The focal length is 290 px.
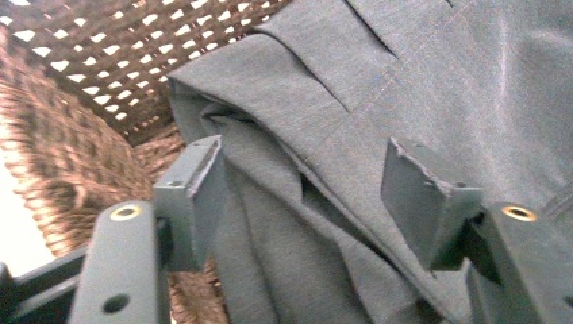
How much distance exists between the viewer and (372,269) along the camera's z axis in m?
0.149

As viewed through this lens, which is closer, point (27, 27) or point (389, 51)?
point (27, 27)

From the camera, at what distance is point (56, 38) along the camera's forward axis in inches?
5.48

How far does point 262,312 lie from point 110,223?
0.122 m

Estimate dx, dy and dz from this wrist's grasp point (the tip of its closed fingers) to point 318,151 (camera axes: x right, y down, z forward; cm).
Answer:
(0.6, -0.7, 4.1)

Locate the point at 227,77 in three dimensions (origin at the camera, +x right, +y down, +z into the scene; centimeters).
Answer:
(-3.3, -4.7, 16.2)

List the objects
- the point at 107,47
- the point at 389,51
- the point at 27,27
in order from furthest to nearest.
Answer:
1. the point at 389,51
2. the point at 107,47
3. the point at 27,27

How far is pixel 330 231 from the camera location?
0.148 meters

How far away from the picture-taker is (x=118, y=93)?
18.5 centimetres

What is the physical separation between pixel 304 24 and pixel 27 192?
156 mm

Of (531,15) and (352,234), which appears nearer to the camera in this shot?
(352,234)

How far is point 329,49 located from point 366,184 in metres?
0.084

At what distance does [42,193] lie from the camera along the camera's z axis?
0.296ft

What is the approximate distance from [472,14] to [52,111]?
23.1 cm

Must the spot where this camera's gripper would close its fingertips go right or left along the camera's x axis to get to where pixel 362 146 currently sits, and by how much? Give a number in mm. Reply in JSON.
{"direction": "right", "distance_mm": 32}

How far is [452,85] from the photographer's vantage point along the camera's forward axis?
0.171 meters

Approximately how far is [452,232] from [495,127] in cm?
12.5

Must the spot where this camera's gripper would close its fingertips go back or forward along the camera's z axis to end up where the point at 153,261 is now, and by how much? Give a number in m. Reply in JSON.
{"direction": "back", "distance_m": 0.051}

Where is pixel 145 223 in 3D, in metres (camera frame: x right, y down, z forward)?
(-0.034, 0.015, 0.070)

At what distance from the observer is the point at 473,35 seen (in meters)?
0.175

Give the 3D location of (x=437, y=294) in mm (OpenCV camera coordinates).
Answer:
(69, 61, 133)

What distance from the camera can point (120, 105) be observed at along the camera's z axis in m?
0.194

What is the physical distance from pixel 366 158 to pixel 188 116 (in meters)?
0.116

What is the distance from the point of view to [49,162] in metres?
0.100

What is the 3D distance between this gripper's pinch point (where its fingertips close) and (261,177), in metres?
0.054

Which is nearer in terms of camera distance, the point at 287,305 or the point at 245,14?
the point at 287,305

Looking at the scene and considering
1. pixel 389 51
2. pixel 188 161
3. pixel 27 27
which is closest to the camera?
pixel 188 161
